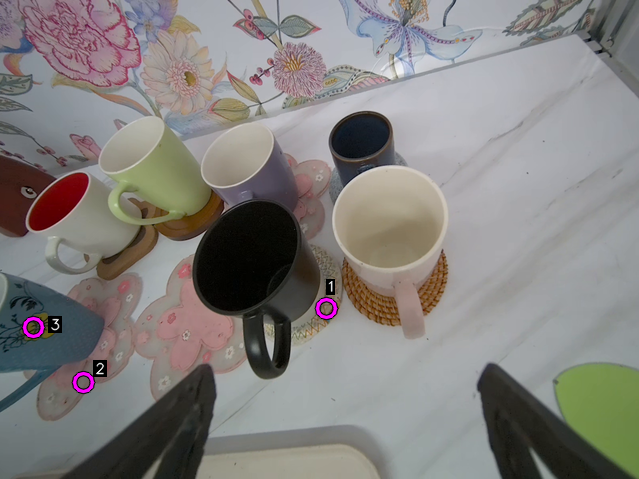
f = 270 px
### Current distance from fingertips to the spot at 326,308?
About 18.4cm straight-line.

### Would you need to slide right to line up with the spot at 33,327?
no

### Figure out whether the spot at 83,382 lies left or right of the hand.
Going by the photo, left.

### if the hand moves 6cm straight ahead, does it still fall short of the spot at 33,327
yes

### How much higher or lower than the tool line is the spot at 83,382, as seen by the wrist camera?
Jog 19.5cm down.

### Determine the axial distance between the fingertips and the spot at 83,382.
The spot at 83,382 is 13.6cm ahead.

